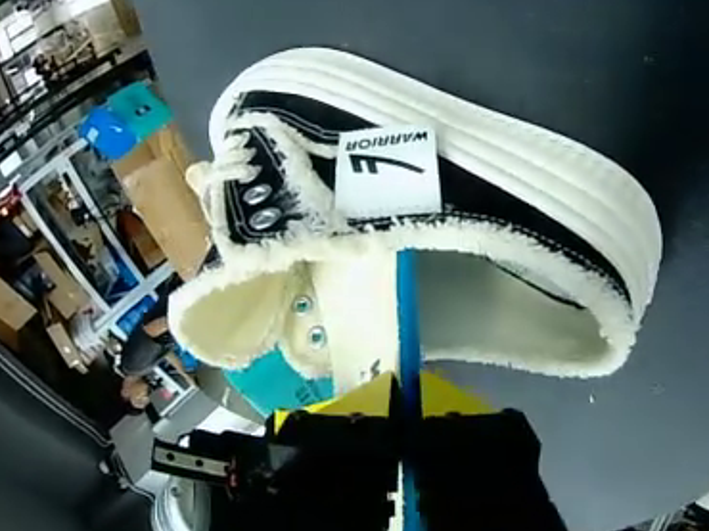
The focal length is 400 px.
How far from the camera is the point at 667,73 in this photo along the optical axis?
3.14 inches

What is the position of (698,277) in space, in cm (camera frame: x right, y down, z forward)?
(12.8, 0.9, 11.1)

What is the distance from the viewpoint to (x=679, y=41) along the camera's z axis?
0.070 m

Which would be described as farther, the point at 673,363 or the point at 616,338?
the point at 673,363

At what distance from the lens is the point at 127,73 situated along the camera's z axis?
2101 mm

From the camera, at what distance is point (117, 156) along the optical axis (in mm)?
1186

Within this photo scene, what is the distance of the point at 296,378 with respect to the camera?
1.791 ft

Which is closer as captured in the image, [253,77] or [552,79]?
[552,79]

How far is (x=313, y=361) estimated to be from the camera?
0.185 metres

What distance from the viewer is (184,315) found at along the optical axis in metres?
0.145

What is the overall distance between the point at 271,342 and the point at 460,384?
0.211m

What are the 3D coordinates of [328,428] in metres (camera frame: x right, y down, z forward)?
(-0.006, 0.034, 0.079)

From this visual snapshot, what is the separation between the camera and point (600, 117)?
0.107 meters

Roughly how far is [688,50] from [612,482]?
1.121 feet

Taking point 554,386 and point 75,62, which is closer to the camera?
point 554,386

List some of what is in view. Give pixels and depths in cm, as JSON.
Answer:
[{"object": "shoe", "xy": [451, 200], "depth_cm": 12.1}]

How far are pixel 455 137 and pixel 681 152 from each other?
0.259ft

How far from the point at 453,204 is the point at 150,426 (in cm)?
418.2
